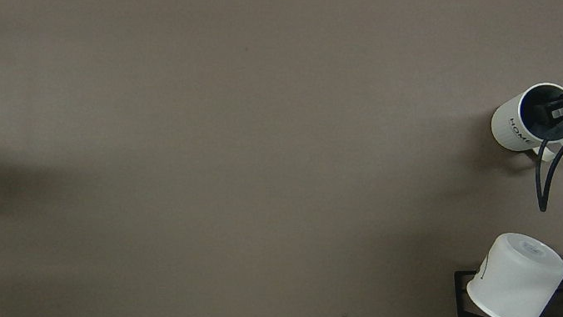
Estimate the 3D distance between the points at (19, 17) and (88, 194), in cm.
29.8
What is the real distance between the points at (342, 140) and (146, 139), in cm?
29.7
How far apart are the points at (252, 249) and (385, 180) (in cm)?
22.2
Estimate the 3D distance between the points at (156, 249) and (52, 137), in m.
0.232
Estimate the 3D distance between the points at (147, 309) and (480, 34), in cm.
65.5
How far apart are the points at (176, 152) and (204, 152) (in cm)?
4.2
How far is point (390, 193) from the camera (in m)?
0.851
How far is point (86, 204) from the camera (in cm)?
84.9
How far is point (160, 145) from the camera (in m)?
0.859
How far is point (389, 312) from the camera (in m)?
0.838
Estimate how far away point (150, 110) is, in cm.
87.0
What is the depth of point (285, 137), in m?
0.865
